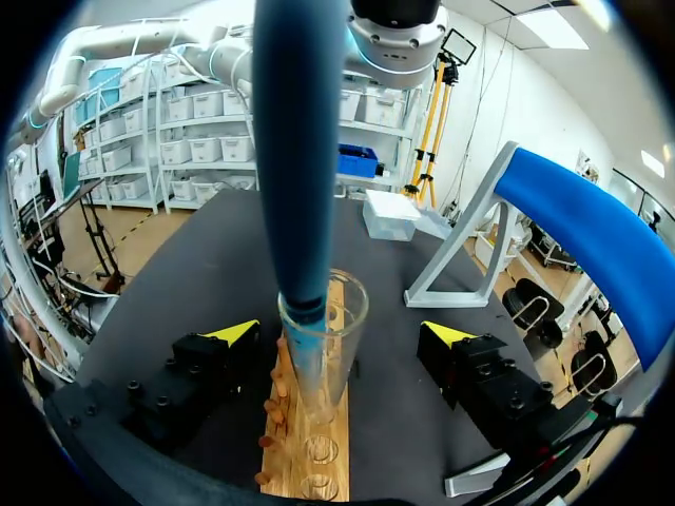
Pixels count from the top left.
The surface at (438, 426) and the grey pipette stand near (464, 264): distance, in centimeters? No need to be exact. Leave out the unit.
36

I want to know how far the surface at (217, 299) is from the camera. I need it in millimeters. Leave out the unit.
280

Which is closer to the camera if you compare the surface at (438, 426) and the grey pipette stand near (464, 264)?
surface at (438, 426)

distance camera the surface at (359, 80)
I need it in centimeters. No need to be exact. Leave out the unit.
151

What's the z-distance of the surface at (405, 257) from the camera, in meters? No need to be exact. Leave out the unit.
0.44

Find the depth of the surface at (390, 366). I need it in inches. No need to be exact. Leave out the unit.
9

